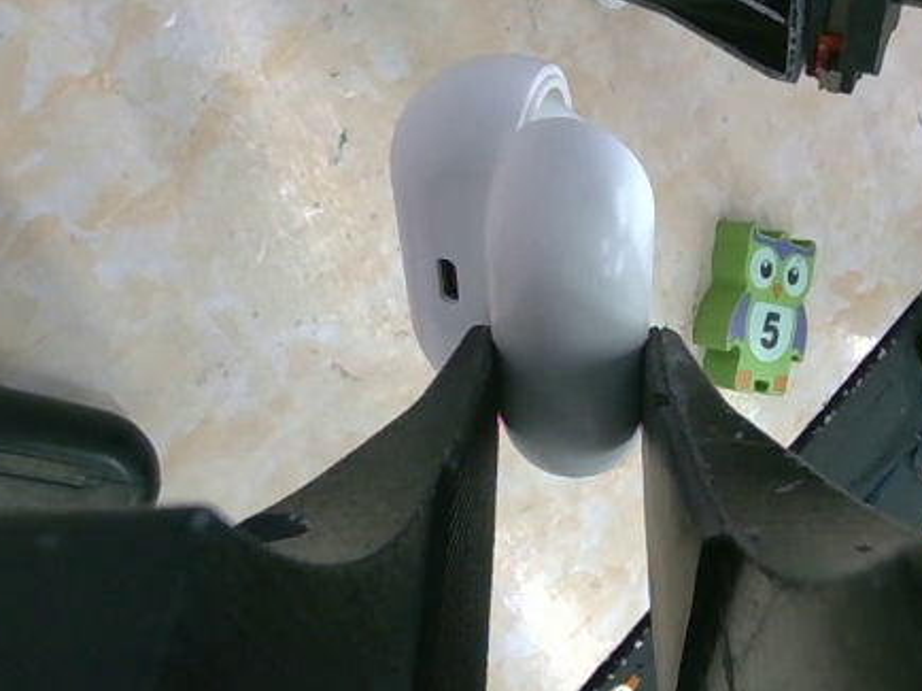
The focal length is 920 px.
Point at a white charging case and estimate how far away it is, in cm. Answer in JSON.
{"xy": [519, 181], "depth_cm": 12.2}
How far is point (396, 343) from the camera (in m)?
0.30
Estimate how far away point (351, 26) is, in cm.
28.0
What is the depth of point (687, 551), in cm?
8.7
